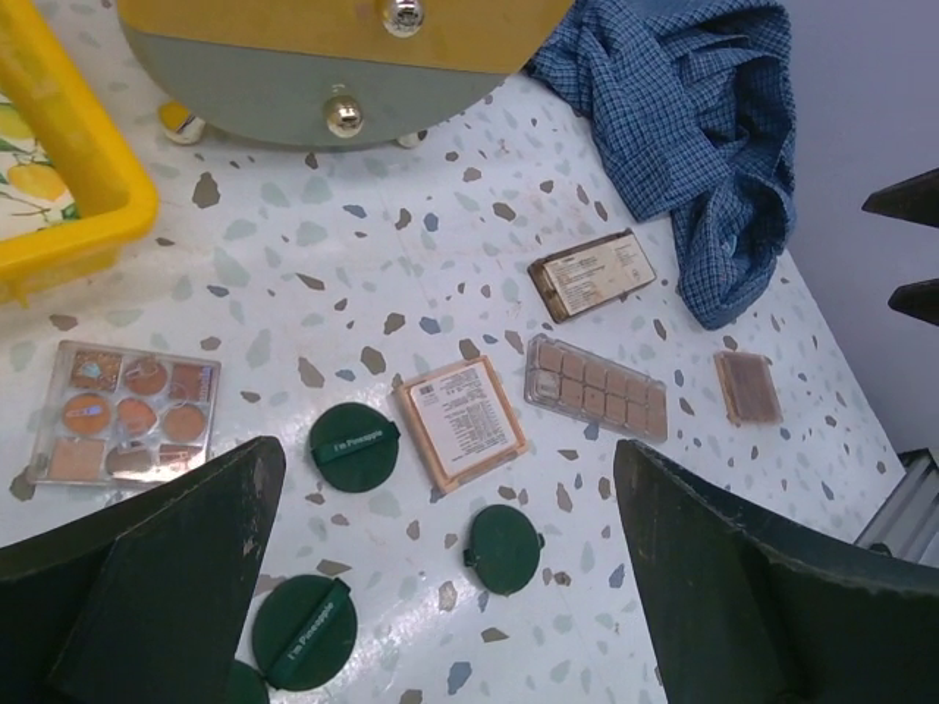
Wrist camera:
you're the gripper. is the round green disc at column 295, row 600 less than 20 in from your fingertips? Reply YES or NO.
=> YES.
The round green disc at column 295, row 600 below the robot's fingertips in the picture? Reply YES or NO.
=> YES.
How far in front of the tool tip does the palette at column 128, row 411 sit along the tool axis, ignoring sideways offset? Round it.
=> Close to 8 cm.
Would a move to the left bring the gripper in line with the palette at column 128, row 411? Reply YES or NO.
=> YES.
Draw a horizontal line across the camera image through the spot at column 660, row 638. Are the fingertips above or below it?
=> The fingertips appear above the spot at column 660, row 638 in the camera image.
